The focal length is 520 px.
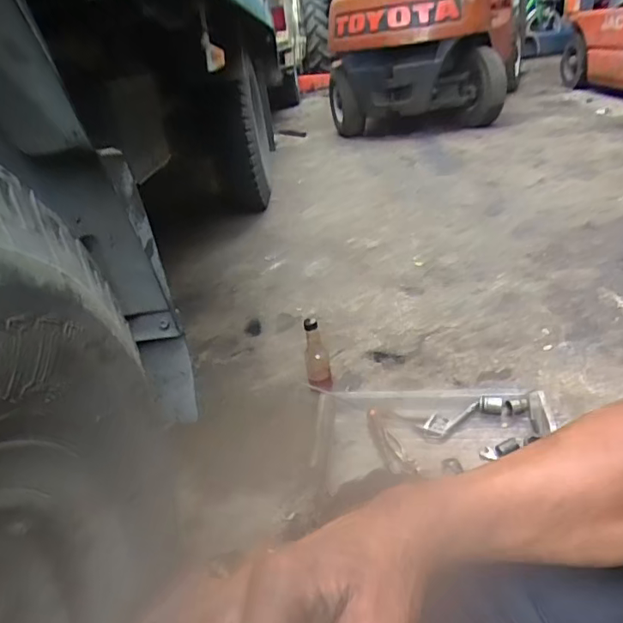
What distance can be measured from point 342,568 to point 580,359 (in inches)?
43.75

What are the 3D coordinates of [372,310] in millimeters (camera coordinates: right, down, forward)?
(172, -4, 1466)

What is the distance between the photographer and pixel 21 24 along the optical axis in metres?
0.370

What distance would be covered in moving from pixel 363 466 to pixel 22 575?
69.8cm

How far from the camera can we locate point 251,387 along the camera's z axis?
4.086 feet

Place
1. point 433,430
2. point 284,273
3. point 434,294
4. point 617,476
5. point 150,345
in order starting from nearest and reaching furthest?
1. point 617,476
2. point 150,345
3. point 433,430
4. point 434,294
5. point 284,273

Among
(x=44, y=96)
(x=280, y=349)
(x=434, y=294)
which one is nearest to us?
(x=44, y=96)

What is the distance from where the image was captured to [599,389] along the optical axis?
3.507ft

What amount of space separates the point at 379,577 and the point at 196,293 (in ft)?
5.048

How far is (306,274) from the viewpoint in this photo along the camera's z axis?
172.7 centimetres

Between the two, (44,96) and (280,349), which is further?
(280,349)

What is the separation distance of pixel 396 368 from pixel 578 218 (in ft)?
3.328

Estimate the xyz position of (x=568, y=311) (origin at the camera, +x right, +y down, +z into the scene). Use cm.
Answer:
(66.2, 0.1, 134.5)

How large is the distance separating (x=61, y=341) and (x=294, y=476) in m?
0.736

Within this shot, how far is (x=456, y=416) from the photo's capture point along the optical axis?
3.475 ft

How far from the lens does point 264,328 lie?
1.469 m

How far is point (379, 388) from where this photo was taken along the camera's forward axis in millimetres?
1157

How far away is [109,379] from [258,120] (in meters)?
1.906

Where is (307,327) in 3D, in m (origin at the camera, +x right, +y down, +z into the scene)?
(-0.008, 0.034, 1.112)

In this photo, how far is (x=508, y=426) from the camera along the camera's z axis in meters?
1.018

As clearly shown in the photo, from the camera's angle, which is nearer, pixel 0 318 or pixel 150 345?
pixel 0 318

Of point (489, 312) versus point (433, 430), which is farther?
point (489, 312)

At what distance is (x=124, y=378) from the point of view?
1.356ft
